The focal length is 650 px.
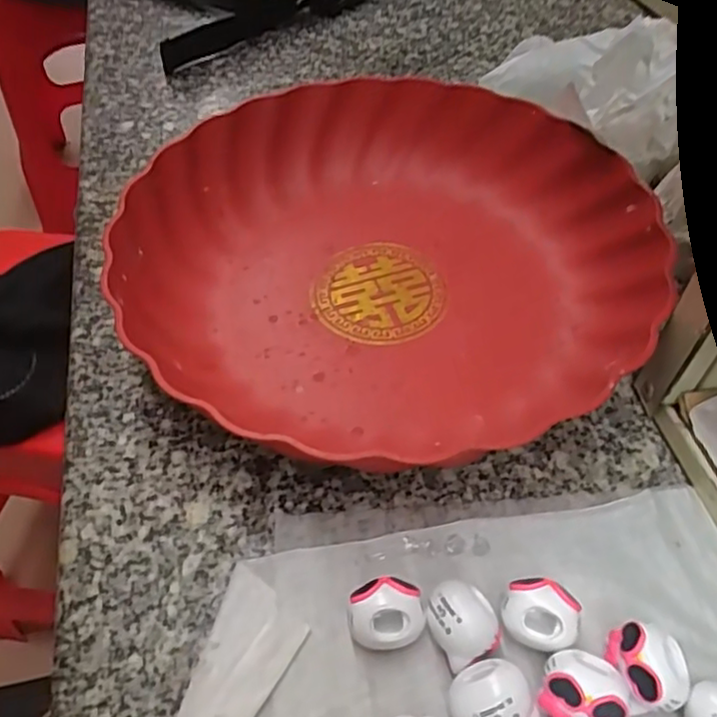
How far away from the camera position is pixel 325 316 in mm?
316

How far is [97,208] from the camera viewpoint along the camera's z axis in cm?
37.9

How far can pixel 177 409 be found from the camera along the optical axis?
0.287 metres

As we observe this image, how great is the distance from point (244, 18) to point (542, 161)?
0.277m

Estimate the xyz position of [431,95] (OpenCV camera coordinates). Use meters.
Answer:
(0.041, -0.148, 0.365)

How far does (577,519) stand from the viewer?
0.788 ft

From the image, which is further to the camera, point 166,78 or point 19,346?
point 19,346

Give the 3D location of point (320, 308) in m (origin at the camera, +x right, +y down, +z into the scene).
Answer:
(-0.018, -0.024, 0.318)

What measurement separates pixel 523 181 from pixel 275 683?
0.279 meters

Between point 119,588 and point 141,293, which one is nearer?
point 119,588

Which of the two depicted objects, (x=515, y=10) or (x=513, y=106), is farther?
(x=515, y=10)

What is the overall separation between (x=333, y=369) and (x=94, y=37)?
0.396 metres

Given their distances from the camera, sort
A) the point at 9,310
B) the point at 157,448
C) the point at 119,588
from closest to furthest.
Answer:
the point at 119,588 < the point at 157,448 < the point at 9,310

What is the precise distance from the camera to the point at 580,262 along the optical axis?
32.5 cm

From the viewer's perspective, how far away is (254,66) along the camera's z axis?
0.476 meters

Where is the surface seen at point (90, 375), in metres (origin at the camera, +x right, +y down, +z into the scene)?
(-0.124, 0.008, 0.299)

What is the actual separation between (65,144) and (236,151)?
1.884m

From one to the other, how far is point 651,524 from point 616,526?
0.042ft

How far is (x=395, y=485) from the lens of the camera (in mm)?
260

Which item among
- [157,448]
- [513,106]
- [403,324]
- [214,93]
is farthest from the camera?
[214,93]

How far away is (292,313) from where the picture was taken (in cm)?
31.6

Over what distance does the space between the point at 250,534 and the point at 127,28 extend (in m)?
0.462

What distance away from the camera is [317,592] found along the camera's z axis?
0.229 m
